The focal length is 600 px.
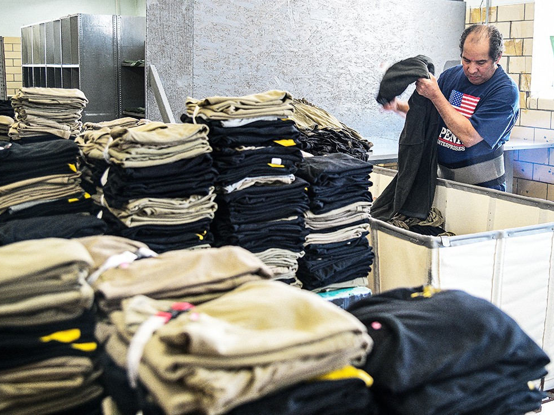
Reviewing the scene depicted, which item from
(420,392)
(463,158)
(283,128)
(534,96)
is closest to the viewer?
(420,392)

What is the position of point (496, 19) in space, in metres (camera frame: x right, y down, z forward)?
(2.13, -1.82, 5.83)

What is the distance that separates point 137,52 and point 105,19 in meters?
0.44

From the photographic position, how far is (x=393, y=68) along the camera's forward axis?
3.53 m

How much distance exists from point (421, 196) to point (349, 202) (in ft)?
4.11

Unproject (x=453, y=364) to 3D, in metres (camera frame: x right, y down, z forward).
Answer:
(0.31, 0.27, 1.05)

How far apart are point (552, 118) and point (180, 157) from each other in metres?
4.31

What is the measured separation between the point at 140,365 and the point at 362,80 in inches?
204

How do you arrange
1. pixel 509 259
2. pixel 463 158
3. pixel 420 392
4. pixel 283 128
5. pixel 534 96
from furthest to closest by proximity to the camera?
pixel 534 96 → pixel 463 158 → pixel 509 259 → pixel 283 128 → pixel 420 392

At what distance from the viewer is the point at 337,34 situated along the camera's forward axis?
5.57m

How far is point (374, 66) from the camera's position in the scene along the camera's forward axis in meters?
5.86

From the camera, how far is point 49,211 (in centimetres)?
238

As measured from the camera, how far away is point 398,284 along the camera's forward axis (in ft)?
9.85

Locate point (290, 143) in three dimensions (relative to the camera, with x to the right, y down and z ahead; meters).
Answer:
(0.06, -0.26, 2.45)

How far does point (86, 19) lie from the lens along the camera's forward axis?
5760mm

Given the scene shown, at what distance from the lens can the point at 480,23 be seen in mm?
6179

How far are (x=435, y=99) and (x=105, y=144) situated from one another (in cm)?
198

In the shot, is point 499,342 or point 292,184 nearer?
point 499,342

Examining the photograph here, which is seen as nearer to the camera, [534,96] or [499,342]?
[499,342]

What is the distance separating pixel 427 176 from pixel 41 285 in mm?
2999

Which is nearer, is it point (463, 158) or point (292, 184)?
point (292, 184)

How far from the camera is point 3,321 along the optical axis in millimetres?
1079

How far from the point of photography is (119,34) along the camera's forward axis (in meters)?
6.00
